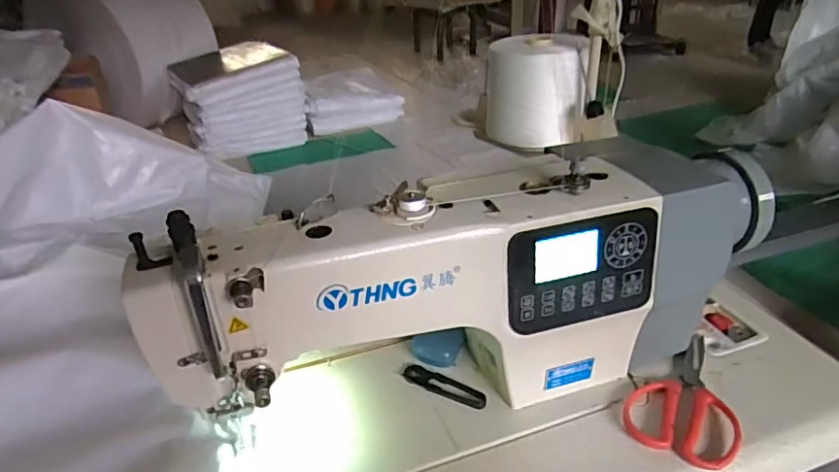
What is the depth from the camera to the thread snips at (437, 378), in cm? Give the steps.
Opposite edges: (403, 369), (486, 404)
Real size across the line of sight: about 9.8 cm
Apparent size = sqrt((486 - 403)^2 + (404 - 369)^2) = 90 px
Focal length: about 550 px
Distance from the camera = focal length * real size / apparent size = 550 * 9.8 / 90 = 59.9 cm
